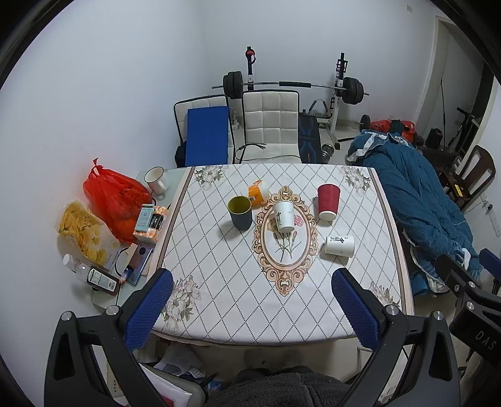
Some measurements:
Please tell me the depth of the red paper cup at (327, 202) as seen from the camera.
61.6 centimeters.
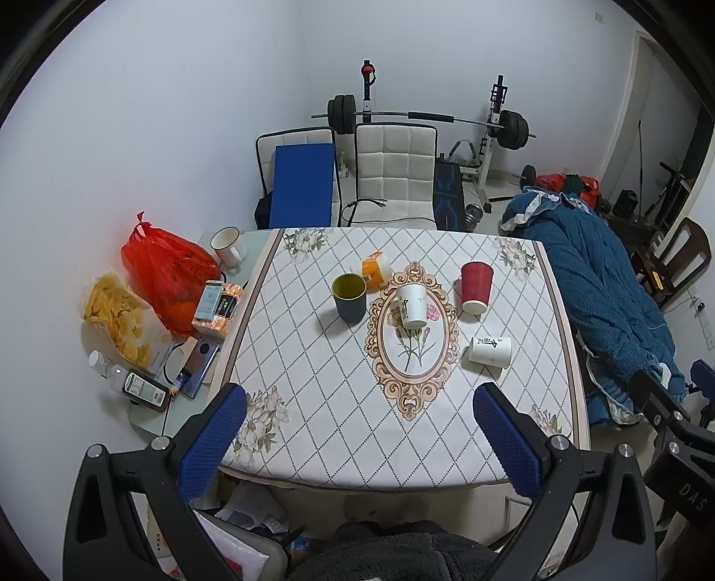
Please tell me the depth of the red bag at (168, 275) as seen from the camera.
56.9 centimeters.
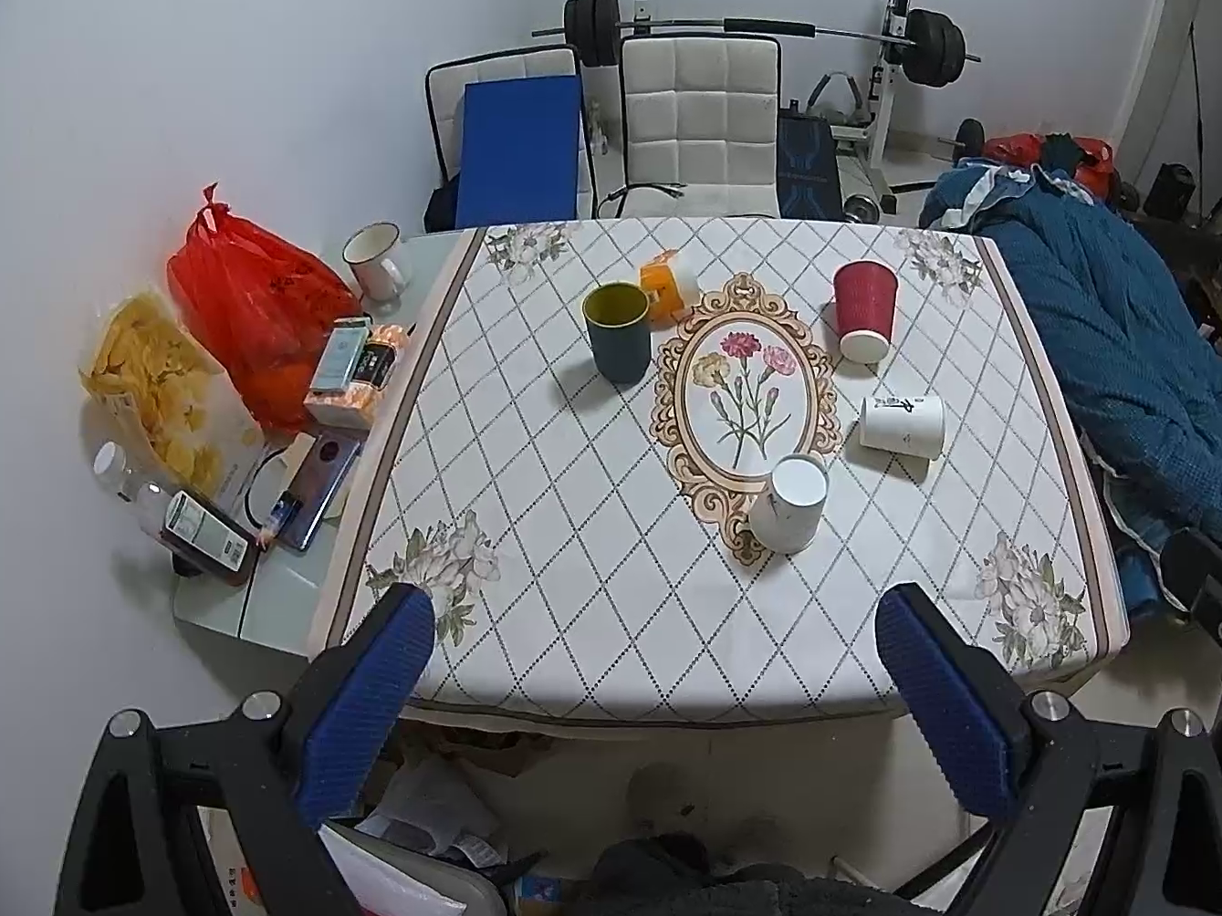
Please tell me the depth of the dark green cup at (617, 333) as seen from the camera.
58.4 centimeters.
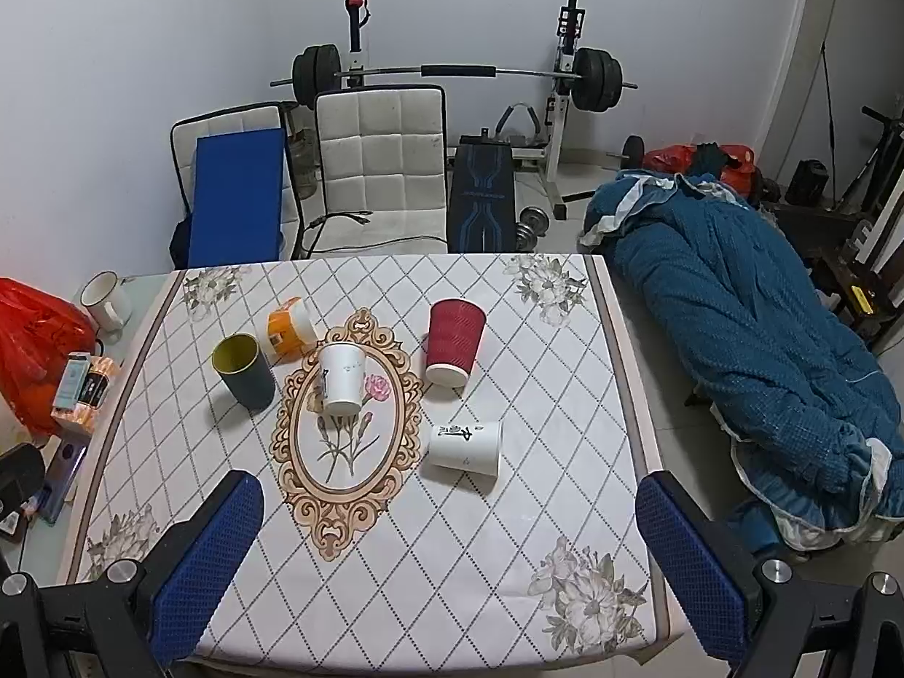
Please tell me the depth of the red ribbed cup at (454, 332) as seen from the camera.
64.4 centimeters.
